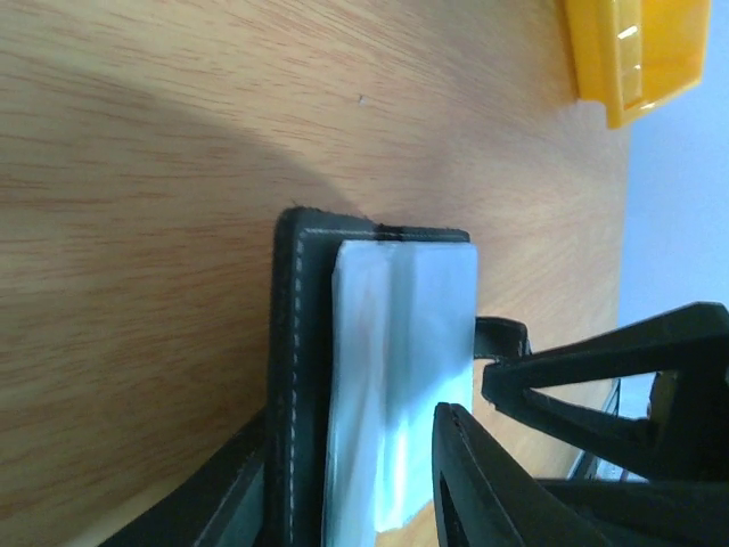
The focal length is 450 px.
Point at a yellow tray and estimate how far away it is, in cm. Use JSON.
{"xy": [639, 48], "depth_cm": 29.8}
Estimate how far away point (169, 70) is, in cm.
9.1
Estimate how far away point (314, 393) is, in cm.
7.6
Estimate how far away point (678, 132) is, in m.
0.58
